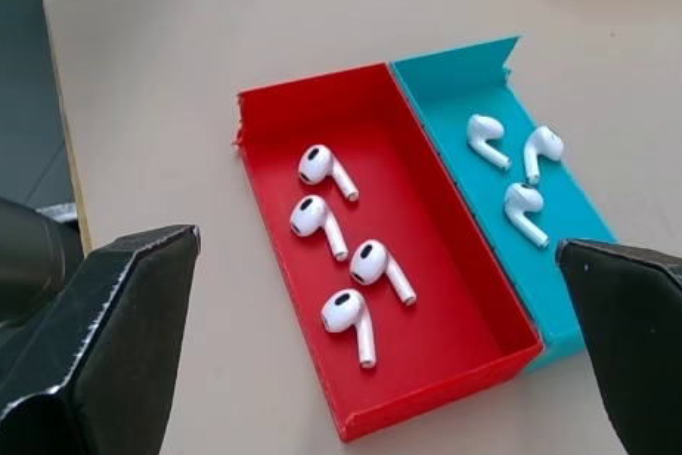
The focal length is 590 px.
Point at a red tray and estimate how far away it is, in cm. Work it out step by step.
Position in the image: (468, 339)
Opposite edges: (282, 271), (465, 206)
Size in pixels = √((465 - 282)² + (271 - 206)²) = 194 px
Actual size ≈ 7.9 cm
Depth = focal length × actual size / size in pixels = 590 × 7.9 / 194 = 24.0 cm
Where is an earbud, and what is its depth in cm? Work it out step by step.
Position in the image: (372, 262)
Opposite edges: (354, 254), (408, 281)
Size in pixels = √((408 - 354)² + (281 - 254)²) = 60 px
Actual size ≈ 2.4 cm
Depth = focal length × actual size / size in pixels = 590 × 2.4 / 60 = 23.6 cm
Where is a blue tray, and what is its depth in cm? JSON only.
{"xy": [455, 84], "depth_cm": 29.9}
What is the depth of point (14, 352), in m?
0.06
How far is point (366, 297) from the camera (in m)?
0.23
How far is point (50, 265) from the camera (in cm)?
44.9
